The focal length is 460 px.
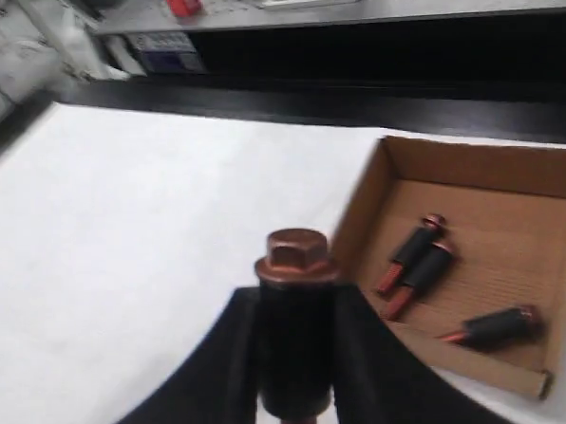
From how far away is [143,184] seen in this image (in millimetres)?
600

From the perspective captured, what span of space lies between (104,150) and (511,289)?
588 millimetres

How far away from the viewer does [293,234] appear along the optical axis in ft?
0.348

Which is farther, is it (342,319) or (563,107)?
(563,107)

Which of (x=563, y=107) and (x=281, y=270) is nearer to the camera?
(x=281, y=270)

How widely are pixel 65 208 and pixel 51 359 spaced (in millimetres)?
247

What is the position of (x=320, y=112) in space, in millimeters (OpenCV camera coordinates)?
(45, -121, 560)

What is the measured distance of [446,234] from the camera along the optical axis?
36.9cm

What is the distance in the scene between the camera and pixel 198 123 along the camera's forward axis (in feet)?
2.094

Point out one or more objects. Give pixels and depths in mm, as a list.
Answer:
- box (487, 167): 364 mm

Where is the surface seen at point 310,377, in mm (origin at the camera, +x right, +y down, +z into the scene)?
(6, 36, 105)

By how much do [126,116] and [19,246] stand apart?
24.9 cm

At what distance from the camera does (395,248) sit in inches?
15.29

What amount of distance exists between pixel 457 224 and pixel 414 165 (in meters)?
0.070

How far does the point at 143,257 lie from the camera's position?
1.651 ft

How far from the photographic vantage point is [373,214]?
0.413m

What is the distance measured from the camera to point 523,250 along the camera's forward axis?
1.098 ft

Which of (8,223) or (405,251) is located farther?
(8,223)
